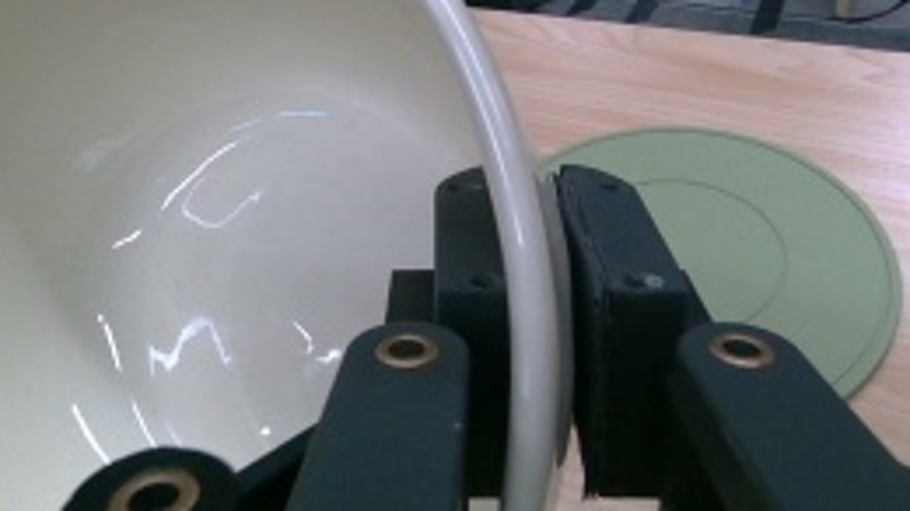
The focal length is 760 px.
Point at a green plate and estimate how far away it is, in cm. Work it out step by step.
Location: (775, 236)
Opposite edges: (597, 141), (897, 321)
Size in the image = sqrt((897 - 597)^2 + (321 - 141)^2) = 350 px
Physical size: about 14.2 cm
Distance = focal length * physical size / size in the image = 760 * 14.2 / 350 = 30.8 cm
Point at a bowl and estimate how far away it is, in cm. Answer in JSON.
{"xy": [120, 92], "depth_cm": 16.5}
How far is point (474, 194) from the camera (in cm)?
9.4
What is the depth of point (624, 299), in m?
0.073
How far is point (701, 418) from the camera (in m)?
0.064
